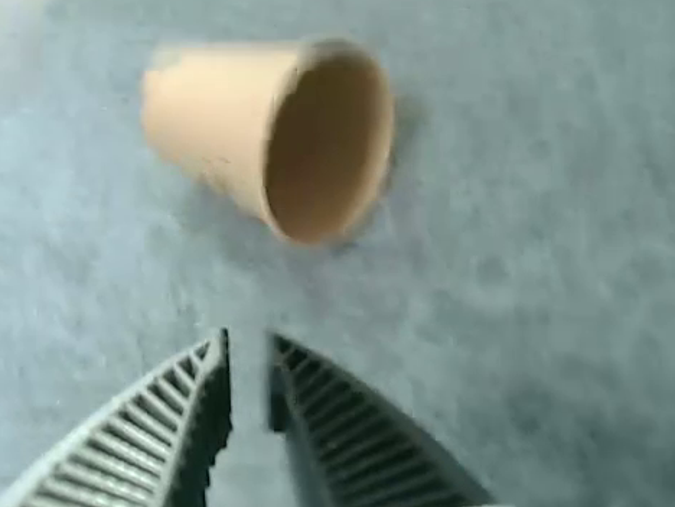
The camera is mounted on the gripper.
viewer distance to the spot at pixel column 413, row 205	264 millimeters
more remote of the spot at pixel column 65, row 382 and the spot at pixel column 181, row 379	the spot at pixel column 65, row 382
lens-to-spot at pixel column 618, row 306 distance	225 millimeters
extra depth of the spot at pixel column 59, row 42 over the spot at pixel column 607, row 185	134 millimeters
